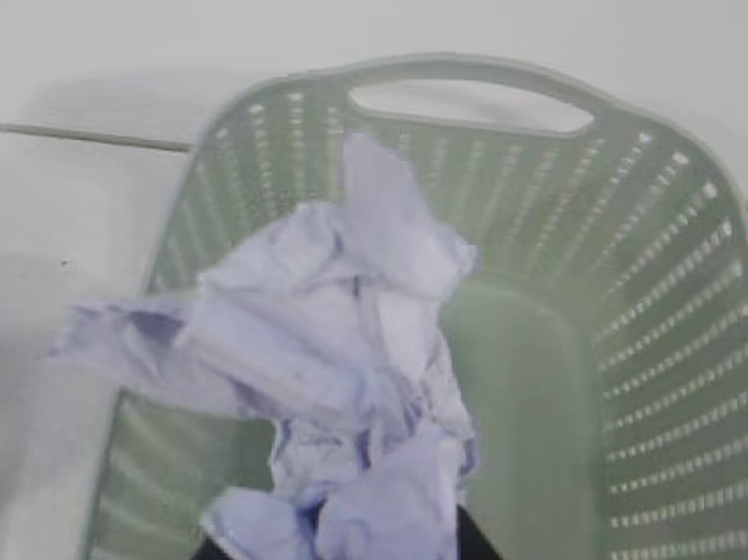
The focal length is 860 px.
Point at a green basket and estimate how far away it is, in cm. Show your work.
Location: (606, 322)
Edge pixels: (482, 465), (722, 170)
Size in pixels = sqrt((722 - 482)^2 + (465 - 170)^2) = 380 px
Real size ≈ 11.7 cm
Distance = focal length * real size / size in pixels = 860 * 11.7 / 380 = 26.5 cm
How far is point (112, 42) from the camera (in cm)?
34.1
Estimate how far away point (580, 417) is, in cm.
29.2
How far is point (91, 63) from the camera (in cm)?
33.7
